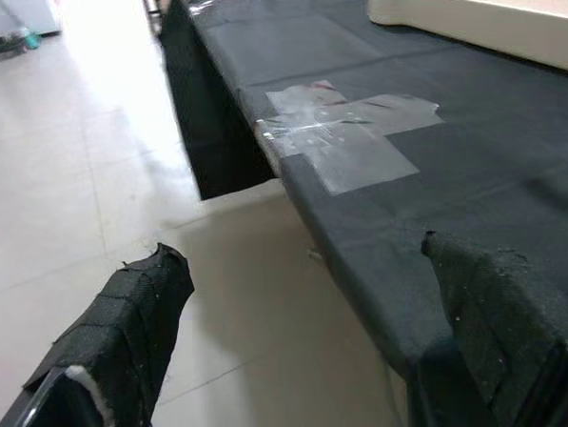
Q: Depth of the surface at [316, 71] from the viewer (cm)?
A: It's roughly 33.6 cm from the lens.
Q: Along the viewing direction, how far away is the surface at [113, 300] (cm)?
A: Somewhere near 7.5 cm.
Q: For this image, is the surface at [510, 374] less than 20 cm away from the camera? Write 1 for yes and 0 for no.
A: 1
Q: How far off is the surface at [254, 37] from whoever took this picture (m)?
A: About 0.424 m from the camera.
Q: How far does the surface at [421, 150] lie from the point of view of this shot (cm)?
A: It's about 22.9 cm away.
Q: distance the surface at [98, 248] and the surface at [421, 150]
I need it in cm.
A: Close to 109.8 cm.
